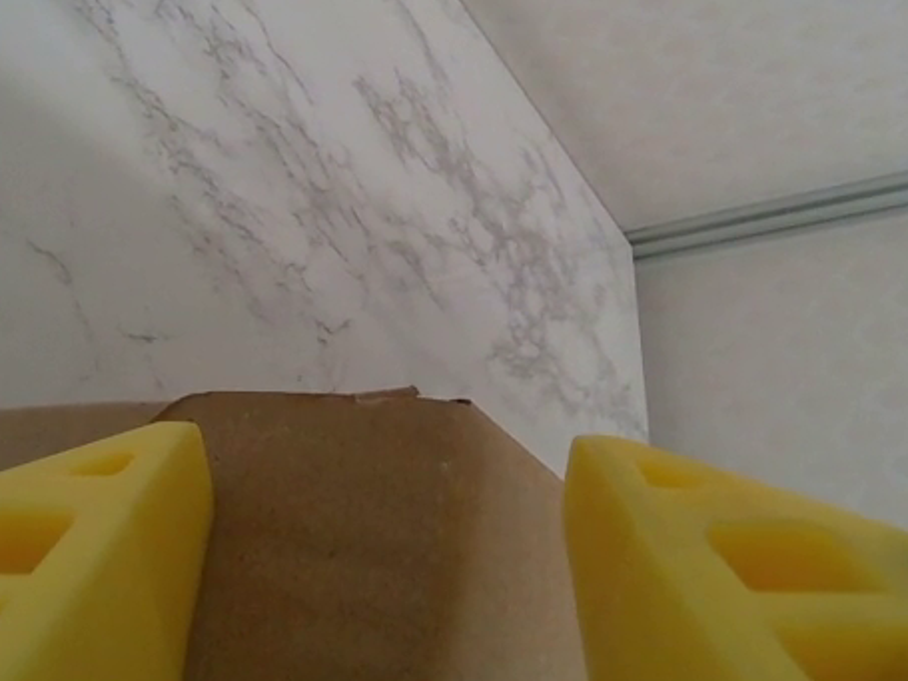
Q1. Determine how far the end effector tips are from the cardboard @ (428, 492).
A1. 0.005 m.

